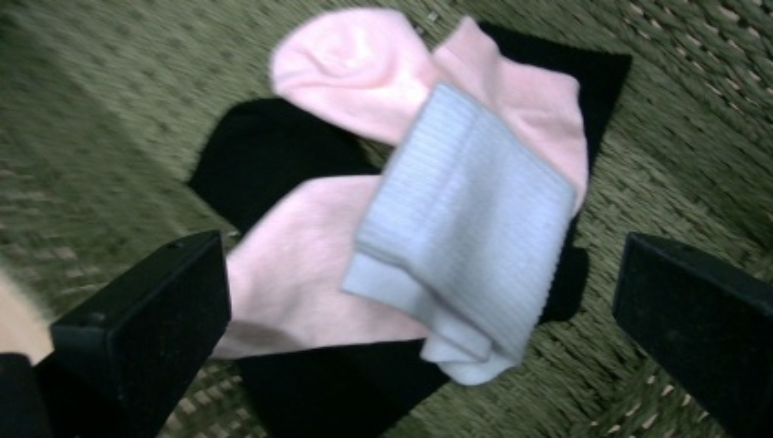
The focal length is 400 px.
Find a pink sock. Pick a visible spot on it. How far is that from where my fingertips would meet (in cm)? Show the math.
Where the fingertips would meet: pixel (417, 241), depth ≈ 11.2 cm
Pink sock: pixel (296, 314), depth ≈ 17.7 cm
Ahead = object depth - fingertip depth = 17.7 - 11.2 = 6.5 cm
Right of the fingertips ≈ -4.9 cm
Down from the fingertips ≈ 3.6 cm
Straight-line distance = sqrt(ahead^2 + right^2 + down^2) = sqrt(6.5^2 + (-4.9)^2 + 3.6^2) = 8.9 cm
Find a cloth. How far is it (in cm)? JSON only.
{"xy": [465, 223], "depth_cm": 14.2}
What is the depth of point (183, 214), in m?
0.21
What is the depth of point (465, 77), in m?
0.17
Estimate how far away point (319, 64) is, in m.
0.19
